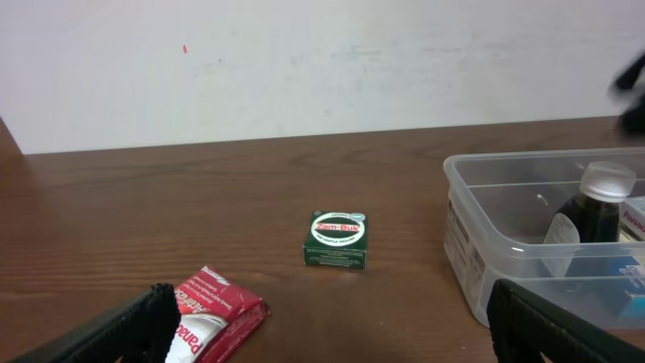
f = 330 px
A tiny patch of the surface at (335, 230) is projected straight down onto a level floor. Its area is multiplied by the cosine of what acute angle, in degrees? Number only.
4
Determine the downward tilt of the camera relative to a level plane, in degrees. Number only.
31
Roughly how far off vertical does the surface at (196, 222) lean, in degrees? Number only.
90
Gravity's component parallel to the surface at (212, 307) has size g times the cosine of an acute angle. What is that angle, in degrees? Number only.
88
